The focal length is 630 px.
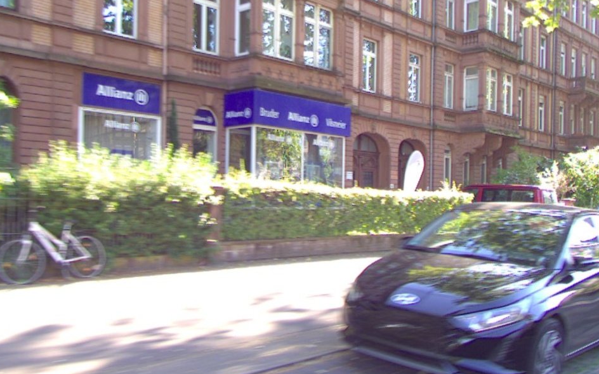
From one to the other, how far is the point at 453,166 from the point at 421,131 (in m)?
3.39

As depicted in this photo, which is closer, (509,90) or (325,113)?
(325,113)

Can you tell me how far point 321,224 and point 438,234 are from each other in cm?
819

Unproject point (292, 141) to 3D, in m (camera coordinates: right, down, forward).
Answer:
(-0.29, -1.64, 23.52)

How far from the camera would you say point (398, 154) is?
92.7 ft

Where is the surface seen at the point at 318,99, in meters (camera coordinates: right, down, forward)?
(0.58, -2.83, 21.48)

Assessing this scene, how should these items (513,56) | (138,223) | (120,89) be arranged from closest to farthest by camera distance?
(138,223)
(120,89)
(513,56)

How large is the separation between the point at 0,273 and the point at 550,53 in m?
39.3

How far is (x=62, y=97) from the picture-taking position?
15962 mm

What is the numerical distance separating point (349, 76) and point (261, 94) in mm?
6803

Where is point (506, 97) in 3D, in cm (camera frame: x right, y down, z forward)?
(1024, -429, 3308)

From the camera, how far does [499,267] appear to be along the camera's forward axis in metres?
5.34

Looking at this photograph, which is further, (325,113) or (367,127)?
(367,127)

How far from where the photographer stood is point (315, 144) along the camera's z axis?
23.6 m

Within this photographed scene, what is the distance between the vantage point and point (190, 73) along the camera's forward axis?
19.1 meters

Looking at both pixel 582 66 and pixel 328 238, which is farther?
pixel 582 66

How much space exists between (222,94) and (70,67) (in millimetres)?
5239

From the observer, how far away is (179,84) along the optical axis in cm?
1870

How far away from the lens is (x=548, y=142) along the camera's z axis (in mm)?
40849

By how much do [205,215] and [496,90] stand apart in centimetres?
2481

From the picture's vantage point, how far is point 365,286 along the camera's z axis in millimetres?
5409

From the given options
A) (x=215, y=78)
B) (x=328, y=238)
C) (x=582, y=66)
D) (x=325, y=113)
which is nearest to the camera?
(x=328, y=238)

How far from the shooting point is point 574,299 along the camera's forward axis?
5331mm
